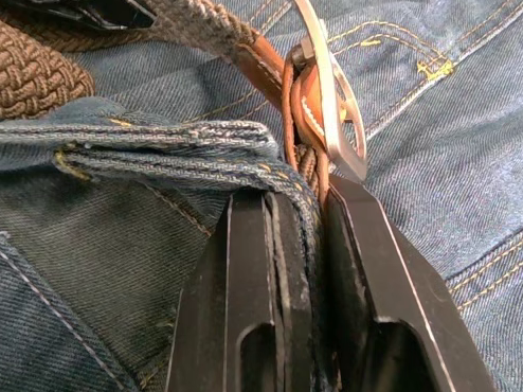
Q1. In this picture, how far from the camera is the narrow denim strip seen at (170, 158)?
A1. 83 mm

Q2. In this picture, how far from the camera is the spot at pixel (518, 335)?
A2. 142 mm

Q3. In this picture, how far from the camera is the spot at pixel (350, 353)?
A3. 66 mm

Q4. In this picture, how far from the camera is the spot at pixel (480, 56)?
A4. 189 mm

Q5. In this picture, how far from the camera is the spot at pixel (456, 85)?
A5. 179 mm

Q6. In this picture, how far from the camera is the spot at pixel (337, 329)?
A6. 71 mm

